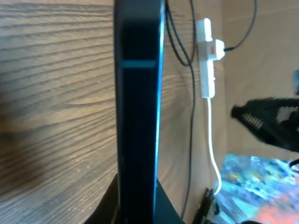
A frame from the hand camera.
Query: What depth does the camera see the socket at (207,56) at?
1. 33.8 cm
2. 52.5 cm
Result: 2. 52.5 cm
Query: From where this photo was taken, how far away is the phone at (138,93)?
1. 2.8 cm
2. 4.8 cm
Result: 2. 4.8 cm
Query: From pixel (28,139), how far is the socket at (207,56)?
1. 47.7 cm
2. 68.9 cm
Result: 1. 47.7 cm
